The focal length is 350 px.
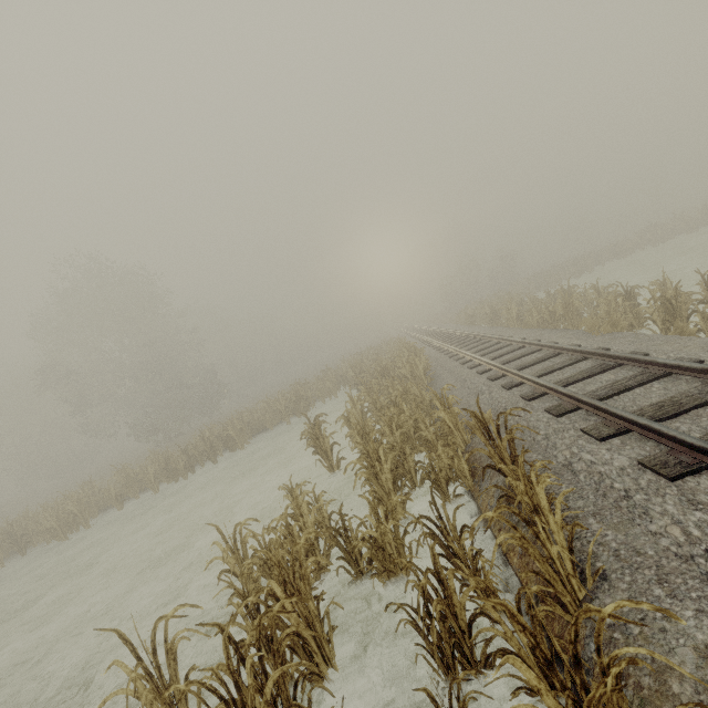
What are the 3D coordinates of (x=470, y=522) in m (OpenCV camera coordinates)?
(1.93, 2.78, 5.84)

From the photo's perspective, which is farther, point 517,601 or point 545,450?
point 545,450

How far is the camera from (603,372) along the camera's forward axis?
719 cm

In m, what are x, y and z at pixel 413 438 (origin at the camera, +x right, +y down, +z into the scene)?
(1.51, 2.16, 9.02)

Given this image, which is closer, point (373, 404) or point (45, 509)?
point (373, 404)

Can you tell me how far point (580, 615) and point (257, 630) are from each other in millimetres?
2667

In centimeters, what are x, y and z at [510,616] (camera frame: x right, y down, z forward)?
(86, 145, 196)

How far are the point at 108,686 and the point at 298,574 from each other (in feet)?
12.6

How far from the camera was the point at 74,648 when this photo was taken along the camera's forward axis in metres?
7.33

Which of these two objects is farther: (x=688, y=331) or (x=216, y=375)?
(x=216, y=375)

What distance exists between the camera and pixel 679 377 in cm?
573

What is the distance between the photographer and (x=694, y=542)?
10.1 feet

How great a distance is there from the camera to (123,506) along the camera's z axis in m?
17.6

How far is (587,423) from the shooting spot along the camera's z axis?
18.3 ft

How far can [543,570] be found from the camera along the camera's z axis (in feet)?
10.3

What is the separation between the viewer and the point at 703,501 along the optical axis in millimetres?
3338

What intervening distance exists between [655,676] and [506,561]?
85.5 inches

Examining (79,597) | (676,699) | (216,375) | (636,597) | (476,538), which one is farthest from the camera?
(216,375)

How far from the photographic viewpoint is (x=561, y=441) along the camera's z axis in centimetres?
546

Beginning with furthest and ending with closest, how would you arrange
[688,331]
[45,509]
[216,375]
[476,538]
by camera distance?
[216,375]
[45,509]
[688,331]
[476,538]

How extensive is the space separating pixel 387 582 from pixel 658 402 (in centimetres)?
475

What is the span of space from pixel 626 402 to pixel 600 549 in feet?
10.3
